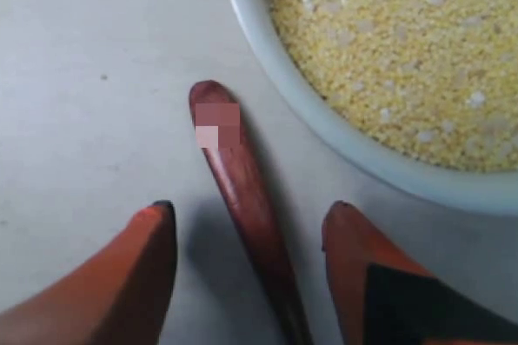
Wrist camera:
how much do i slide the jaws over and up or down so they're lined up on the handle at (x=232, y=165)
Measure in millimeters.
left 7 millimeters, then up 16 millimeters
you're the gripper. is the small white bowl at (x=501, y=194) less than 90 millimeters from your fingertips? True or false?
true
remaining TCP advance to the handle at (x=232, y=165) (millimeters)?
10 millimeters
